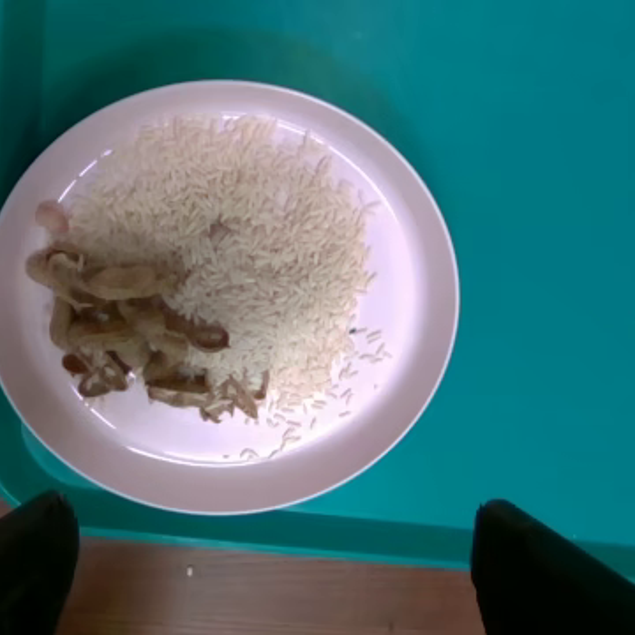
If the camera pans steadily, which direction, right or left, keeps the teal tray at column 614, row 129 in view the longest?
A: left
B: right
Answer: B
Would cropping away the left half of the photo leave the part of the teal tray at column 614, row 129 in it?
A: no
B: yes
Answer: B
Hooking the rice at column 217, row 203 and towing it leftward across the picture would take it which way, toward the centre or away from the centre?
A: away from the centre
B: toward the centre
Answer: A
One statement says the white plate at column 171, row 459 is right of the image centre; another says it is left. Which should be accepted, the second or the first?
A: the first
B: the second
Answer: B
